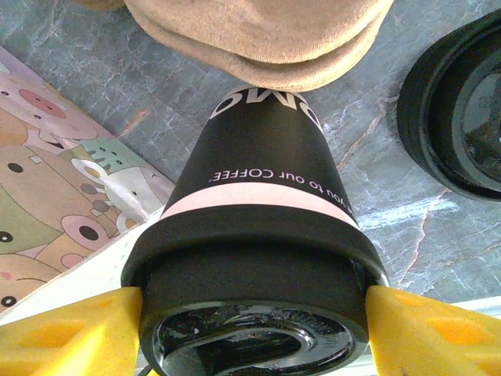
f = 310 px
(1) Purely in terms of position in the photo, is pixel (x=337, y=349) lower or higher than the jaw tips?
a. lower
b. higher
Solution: a. lower
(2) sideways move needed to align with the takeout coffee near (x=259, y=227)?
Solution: right: 0.1cm
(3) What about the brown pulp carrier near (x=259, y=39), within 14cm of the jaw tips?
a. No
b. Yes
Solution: b. Yes
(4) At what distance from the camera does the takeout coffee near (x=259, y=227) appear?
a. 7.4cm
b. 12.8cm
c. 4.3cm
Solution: a. 7.4cm
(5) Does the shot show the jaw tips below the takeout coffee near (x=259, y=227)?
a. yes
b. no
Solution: a. yes
